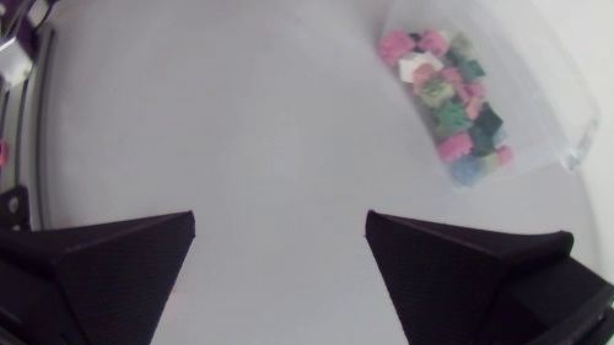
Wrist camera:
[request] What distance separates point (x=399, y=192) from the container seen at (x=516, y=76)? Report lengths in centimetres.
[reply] 17.5 cm
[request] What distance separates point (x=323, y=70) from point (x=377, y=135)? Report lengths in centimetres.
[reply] 10.5 cm
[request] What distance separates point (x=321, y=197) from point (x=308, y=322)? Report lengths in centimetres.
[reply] 12.5 cm
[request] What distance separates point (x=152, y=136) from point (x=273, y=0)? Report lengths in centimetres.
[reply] 26.9 cm
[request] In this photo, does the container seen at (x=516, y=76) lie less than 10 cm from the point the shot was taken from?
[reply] No
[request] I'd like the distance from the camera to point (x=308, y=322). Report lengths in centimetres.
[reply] 23.8 cm
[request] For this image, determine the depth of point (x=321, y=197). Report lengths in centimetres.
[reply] 28.0 cm
